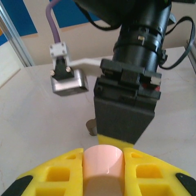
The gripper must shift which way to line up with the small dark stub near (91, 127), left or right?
left

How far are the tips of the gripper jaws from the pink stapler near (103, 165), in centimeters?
2.4 centimeters

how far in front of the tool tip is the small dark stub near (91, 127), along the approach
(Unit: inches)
8.1 inches

